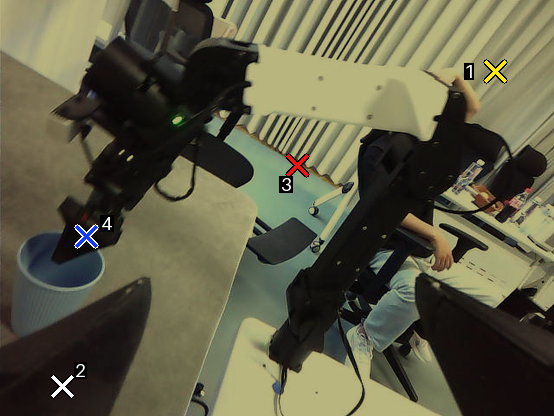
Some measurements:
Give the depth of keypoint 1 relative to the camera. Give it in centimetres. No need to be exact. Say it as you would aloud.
two hundred ninety-two centimetres

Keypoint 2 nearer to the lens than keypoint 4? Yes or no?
yes

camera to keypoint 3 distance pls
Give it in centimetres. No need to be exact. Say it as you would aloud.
three hundred fifty centimetres

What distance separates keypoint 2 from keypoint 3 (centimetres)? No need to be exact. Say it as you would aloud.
three hundred forty-four centimetres

